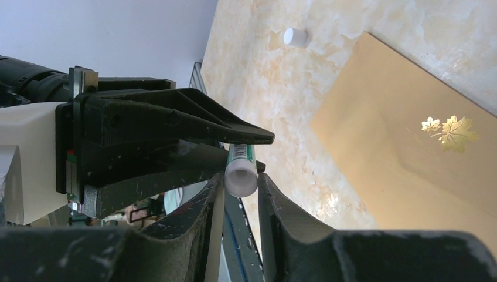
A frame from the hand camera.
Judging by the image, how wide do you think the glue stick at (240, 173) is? 1.7 centimeters
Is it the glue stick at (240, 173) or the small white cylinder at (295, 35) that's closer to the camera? the glue stick
